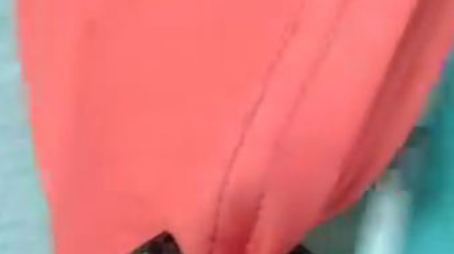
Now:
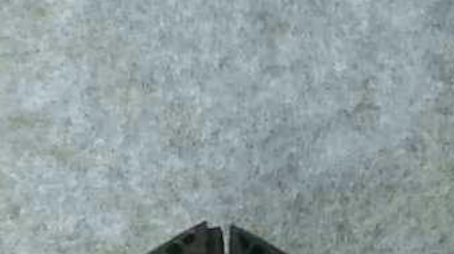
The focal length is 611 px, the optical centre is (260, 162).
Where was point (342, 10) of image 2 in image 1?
out of view
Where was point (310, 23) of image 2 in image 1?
out of view
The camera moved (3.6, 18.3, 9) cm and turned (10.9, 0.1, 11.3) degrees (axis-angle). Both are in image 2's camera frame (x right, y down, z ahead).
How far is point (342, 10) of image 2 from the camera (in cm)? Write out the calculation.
In image 1: out of view, so can't triangulate
Estimated depth ~ 14.1 cm
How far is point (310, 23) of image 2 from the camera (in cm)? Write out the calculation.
In image 1: out of view, so can't triangulate
Estimated depth ~ 14.1 cm
